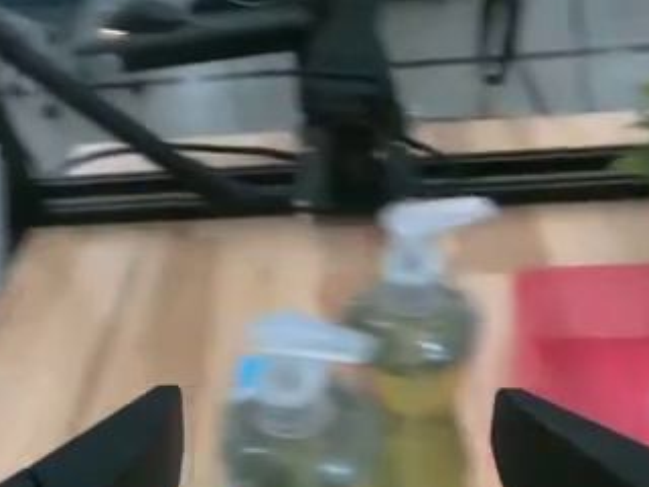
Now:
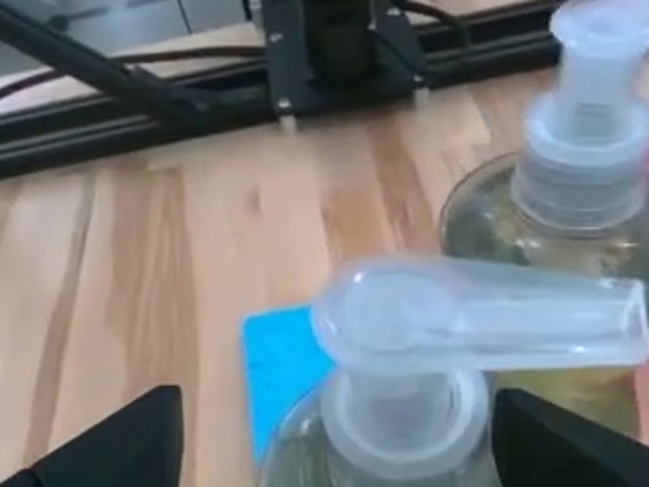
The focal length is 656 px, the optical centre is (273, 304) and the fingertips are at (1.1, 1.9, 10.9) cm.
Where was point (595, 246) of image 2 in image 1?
[421, 325]
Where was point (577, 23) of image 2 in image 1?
[394, 214]
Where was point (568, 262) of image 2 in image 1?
[404, 332]
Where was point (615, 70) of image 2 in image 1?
[421, 241]
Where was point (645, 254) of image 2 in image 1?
[448, 331]
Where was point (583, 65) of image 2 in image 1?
[402, 236]
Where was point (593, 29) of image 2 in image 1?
[404, 219]
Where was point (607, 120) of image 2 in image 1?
[420, 263]
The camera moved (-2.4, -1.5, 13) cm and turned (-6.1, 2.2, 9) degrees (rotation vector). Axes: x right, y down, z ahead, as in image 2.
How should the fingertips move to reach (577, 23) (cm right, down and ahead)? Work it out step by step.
In image 1: (394, 214)
Lens distortion: small
Corrected for the turn = (394, 214) rotated by (6.1, -2.2, -9) degrees = (349, 126)
Parallax in x = 349 − 577 = -228 px
Pixels from centre = 349 − 273 = 76 px
Depth = (focal length × move right − pixels from centre × move ahead) / parallax = (656 × (-2.4) − 76 × 13) / (-228) = (-1574.4 − 988) / (-228) = -2562.4 / (-228) = 11.2 cm
Right of the camera = (x − centre x) × depth / focal length = (577 − 273) × 11.2 / 656 = 5.2 cm
Down from the camera = (y − centre y) × depth / focal length = (23 − 304) × 11.2 / 656 = -4.8 cm
From the fingertips = (right, down, depth) − fingertips = (5.2, -4.8, 11.2) − (1.1, 1.9, 10.9) = (4.1, -6.7, 0.3) cm
Is that point where the fingertips would close? no
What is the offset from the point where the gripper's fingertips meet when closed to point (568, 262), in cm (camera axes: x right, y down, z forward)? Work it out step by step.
In image 1: (404, 332)
Lens distortion: small
Corrected for the turn = (404, 332) rotated by (6.1, -2.2, -9) degrees = (376, 244)
Parallax in x = 376 − 568 = -192 px
Pixels from centre = 376 − 273 = 103 px
Depth = (focal length × move right − pixels from centre × move ahead) / parallax = (656 × (-2.4) − 103 × 13) / (-192) = (-1574.4 − 1339) / (-192) = -2913.4 / (-192) = 15.2 cm
Right of the camera = (x − centre x) × depth / focal length = (568 − 273) × 15.2 / 656 = 6.8 cm
Down from the camera = (y − centre y) × depth / focal length = (262 − 304) × 15.2 / 656 = -1.0 cm
From the fingertips = (right, down, depth) − fingertips = (6.8, -1.0, 15.2) − (1.1, 1.9, 10.9) = (5.7, -2.9, 4.3) cm
Is that point where the fingertips would close? no
